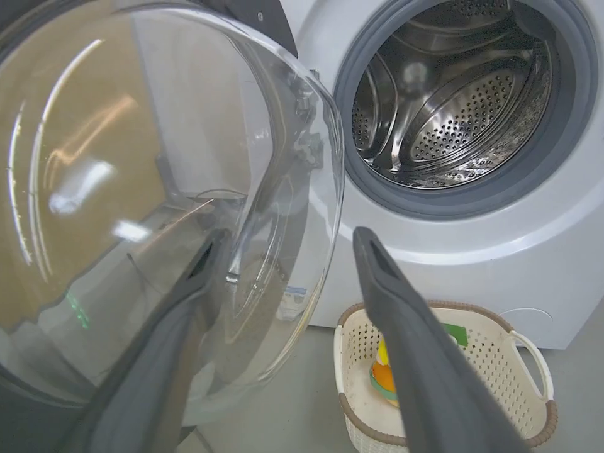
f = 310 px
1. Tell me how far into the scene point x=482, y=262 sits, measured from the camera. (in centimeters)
51.8 cm
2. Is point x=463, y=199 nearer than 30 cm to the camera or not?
Nope
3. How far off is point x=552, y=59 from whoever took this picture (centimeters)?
37.3 cm
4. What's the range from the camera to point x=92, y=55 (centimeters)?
16.0 cm
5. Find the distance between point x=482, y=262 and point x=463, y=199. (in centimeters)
11.6 cm
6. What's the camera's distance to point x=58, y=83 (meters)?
0.151 m
